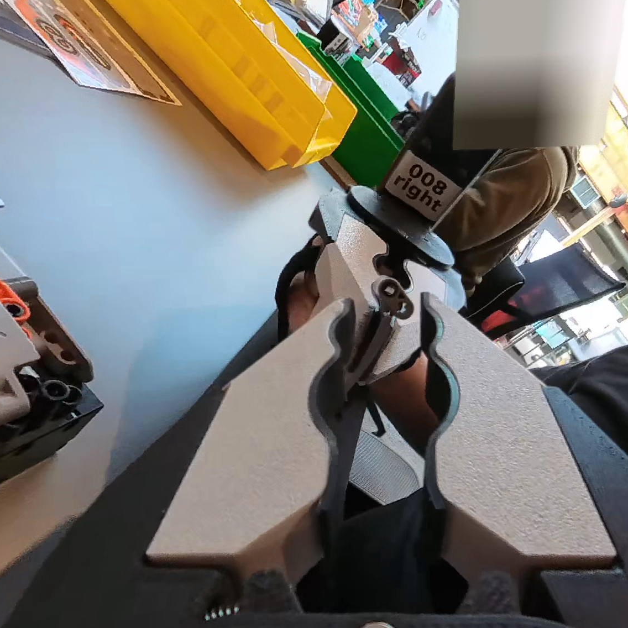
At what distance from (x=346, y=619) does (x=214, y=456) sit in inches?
1.54

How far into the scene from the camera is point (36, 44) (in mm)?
373

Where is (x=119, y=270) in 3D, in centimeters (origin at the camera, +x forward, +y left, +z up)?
(28.0, 10.5, 2.3)

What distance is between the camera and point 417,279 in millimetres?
210

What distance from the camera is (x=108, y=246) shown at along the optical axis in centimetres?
28.7

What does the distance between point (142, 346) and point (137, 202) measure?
12.7 cm

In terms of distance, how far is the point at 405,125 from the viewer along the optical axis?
1053 mm

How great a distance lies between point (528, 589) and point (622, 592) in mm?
12

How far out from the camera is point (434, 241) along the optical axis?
261 millimetres

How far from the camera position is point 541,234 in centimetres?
410.8

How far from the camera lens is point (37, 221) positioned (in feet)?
0.862

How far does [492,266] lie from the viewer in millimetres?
1171

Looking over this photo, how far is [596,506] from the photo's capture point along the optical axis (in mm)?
61

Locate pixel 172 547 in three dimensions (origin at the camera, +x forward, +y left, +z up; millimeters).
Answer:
(68, 20, -34)

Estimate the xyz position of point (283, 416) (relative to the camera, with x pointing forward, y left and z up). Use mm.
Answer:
(89, 5, -21)
